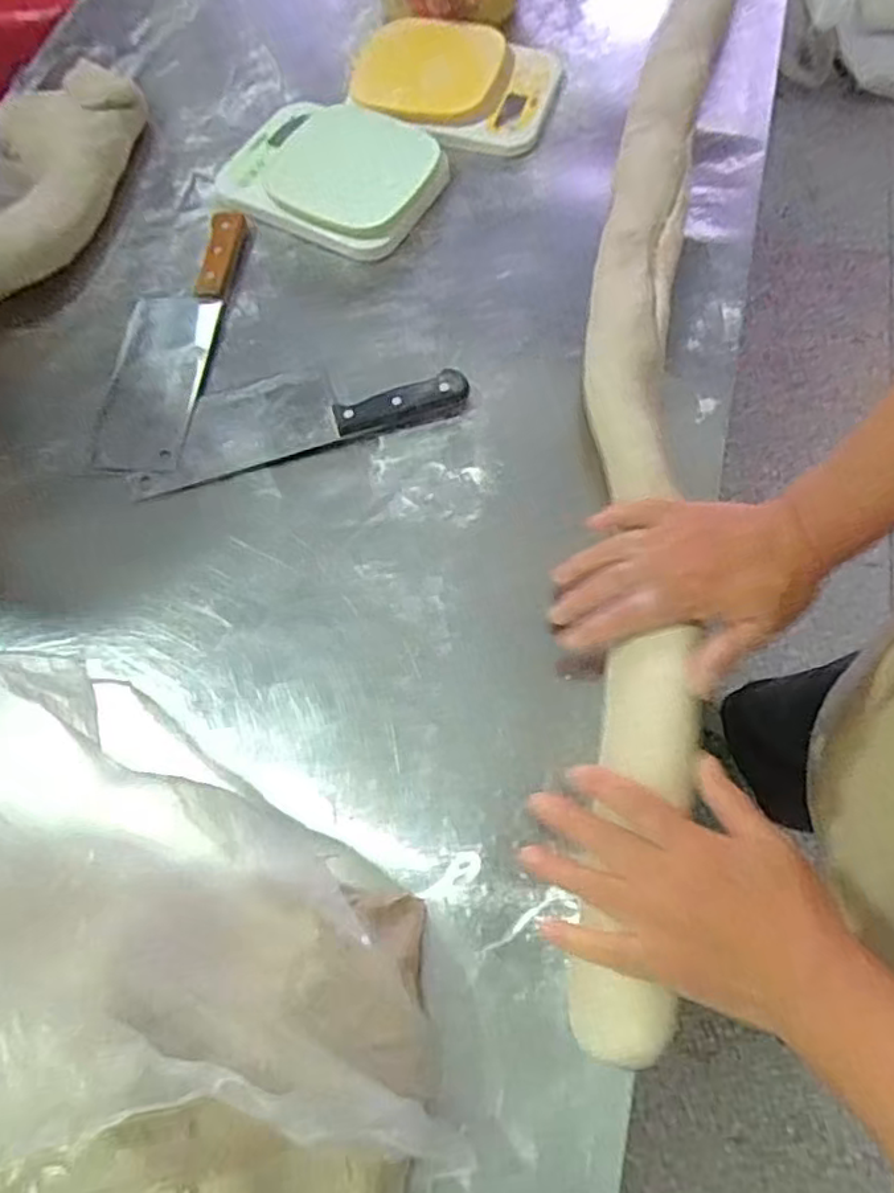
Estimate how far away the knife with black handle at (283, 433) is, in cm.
62.8
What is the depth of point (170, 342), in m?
0.671
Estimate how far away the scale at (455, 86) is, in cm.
76.9
